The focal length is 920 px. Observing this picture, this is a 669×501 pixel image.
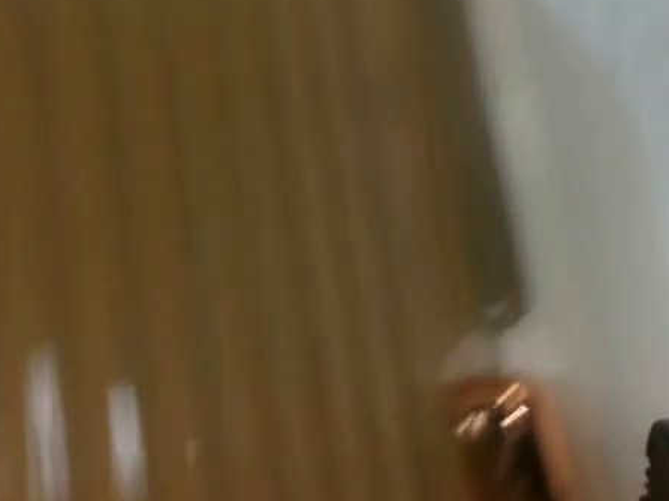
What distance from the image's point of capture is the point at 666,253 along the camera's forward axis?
0.256 m

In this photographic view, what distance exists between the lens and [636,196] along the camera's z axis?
0.264m

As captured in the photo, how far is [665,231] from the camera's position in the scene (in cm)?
25.8

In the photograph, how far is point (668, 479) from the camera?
4.98 inches
